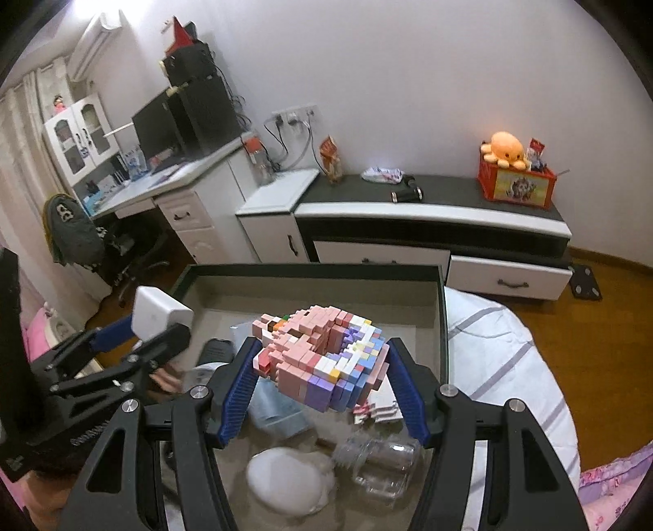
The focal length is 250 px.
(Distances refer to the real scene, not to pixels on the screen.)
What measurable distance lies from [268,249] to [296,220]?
27.2 centimetres

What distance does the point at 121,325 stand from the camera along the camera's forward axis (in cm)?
15.6

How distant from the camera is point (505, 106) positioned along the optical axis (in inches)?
25.73

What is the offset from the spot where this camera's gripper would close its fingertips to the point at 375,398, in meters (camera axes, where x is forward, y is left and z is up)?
(0.030, -0.036, -0.046)

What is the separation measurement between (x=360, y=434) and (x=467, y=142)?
118.2cm

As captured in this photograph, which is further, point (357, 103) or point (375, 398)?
point (357, 103)

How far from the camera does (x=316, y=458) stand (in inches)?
5.08

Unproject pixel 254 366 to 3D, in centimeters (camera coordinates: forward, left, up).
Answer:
(9.6, 2.7, -3.5)

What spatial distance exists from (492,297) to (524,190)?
0.489m

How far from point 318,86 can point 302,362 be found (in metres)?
1.205

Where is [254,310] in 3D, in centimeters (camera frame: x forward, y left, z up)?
(27.8, 7.6, -3.5)

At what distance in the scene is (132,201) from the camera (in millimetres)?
1027

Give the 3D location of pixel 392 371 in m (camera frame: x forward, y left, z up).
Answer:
(0.099, -0.030, -0.039)

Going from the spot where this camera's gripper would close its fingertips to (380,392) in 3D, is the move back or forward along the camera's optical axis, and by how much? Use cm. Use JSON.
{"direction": "forward", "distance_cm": 3.1}

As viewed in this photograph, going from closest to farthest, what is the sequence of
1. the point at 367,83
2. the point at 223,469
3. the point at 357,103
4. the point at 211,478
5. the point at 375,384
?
1. the point at 211,478
2. the point at 375,384
3. the point at 223,469
4. the point at 367,83
5. the point at 357,103

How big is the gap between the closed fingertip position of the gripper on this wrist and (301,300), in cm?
13.8

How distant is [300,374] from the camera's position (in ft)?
0.286

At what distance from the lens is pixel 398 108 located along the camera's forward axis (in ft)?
2.851

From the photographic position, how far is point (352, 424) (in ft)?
0.568

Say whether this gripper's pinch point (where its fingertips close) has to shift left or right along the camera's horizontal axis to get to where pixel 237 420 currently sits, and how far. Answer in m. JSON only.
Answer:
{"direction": "left", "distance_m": 0.030}

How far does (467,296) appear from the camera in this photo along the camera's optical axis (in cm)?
23.2

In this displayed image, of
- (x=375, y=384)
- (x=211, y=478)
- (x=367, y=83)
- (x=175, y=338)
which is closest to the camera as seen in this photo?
(x=211, y=478)

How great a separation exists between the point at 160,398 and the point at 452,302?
11.54 inches

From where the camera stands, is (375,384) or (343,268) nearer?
(375,384)

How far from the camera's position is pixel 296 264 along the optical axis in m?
0.237

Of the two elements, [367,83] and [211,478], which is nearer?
[211,478]

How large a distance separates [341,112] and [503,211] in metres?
0.813
